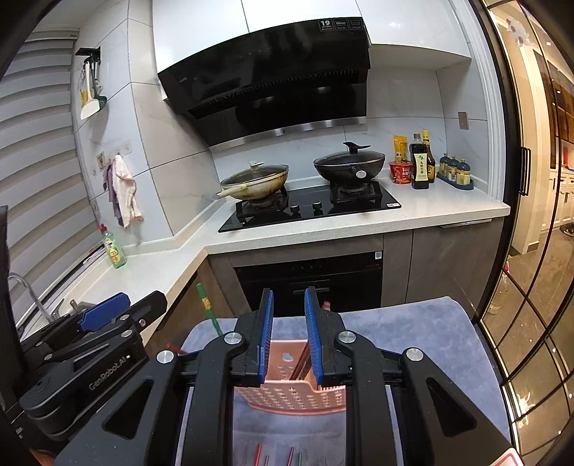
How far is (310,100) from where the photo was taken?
0.930 m

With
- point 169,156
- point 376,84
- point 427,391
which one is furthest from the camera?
point 376,84

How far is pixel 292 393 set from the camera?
0.247 m

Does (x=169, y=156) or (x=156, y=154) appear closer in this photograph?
(x=156, y=154)

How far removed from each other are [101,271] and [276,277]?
0.890m

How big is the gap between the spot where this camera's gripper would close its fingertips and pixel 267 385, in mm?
186

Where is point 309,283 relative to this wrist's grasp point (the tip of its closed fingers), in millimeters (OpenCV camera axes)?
(84, 133, 759)

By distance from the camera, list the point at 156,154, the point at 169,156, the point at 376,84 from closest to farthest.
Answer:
the point at 156,154 < the point at 169,156 < the point at 376,84

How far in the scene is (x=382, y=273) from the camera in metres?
0.829

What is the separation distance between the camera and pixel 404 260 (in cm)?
78.6

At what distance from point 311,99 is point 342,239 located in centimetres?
70.7

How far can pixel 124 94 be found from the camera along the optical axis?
1.839ft

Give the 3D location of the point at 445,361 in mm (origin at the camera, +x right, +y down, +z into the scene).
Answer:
(295, 226, 292)

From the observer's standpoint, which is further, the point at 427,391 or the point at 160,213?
the point at 160,213

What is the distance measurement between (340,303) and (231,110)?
1064 millimetres

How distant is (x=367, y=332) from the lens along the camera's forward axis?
1.377 feet

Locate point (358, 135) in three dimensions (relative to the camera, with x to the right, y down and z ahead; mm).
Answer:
(392, -592, 1103)

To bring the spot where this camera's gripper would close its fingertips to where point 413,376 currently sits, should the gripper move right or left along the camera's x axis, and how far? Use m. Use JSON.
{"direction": "right", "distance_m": 0.039}

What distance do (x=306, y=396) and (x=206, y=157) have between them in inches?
49.96

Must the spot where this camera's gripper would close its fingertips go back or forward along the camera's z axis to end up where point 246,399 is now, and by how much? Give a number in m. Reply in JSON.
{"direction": "forward", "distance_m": 0.175}

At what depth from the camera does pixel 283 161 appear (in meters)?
1.229

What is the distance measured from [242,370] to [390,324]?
17.52 inches

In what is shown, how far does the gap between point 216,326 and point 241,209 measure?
782 millimetres

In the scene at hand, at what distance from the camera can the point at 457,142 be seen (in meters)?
0.897

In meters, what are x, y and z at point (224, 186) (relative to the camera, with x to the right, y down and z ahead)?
(-0.278, -0.238, 0.925)

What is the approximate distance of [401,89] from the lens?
0.927m
